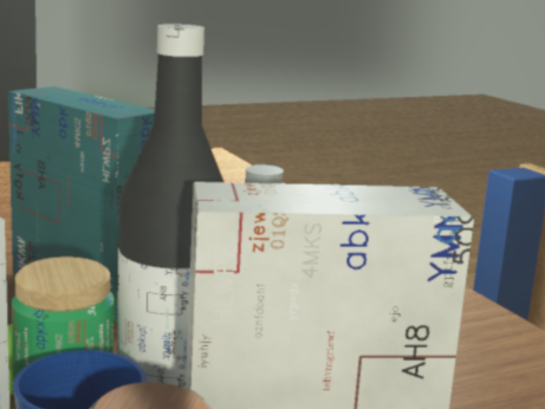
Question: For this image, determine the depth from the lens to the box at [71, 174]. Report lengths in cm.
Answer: 78.7 centimeters

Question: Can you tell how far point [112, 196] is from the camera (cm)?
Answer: 75.4 centimeters

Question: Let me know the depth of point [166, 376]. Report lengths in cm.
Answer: 55.6 centimeters

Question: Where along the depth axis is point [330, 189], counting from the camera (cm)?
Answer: 48.0 centimeters

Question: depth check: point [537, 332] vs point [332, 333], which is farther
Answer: point [537, 332]

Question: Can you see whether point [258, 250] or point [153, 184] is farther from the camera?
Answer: point [153, 184]

